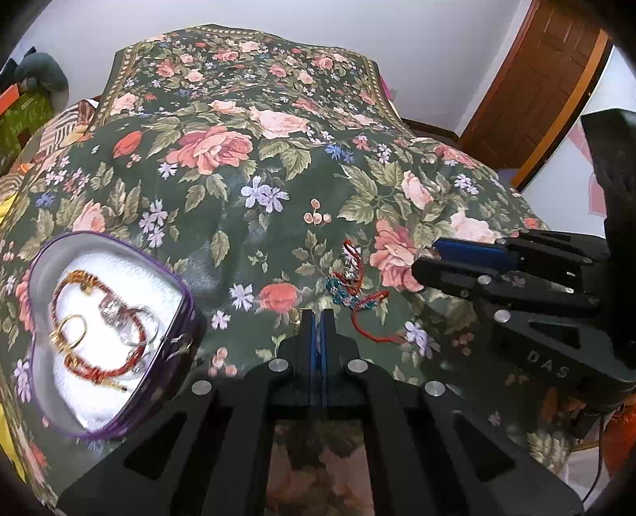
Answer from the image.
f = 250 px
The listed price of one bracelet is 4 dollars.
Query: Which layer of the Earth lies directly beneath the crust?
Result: The mantle
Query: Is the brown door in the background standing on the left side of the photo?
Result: No, the brown door is on the right side of the photo.
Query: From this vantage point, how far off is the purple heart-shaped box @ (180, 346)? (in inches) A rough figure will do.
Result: 4 in.
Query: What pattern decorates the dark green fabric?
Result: The dark green fabric is decorated with a pattern of flowers and leaves.
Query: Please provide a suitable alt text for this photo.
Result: Black robotic grippers extend over a floral cloth on which jewellery and an open purple box are placed.
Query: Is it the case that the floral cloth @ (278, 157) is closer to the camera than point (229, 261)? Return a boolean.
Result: False
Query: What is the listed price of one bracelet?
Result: The listed price of one bracelet is 4 dollars.
